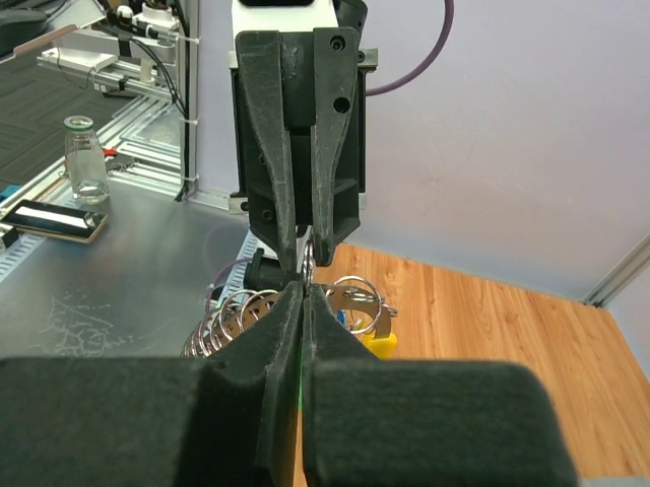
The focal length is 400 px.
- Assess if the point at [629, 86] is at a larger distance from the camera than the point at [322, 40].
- yep
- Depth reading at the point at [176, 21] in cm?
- 68.2 centimetres
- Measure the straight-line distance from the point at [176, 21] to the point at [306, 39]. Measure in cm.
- 61.3 centimetres
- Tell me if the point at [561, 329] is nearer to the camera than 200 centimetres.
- yep
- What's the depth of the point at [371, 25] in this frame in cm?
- 65.8 centimetres
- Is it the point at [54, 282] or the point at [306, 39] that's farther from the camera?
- the point at [54, 282]
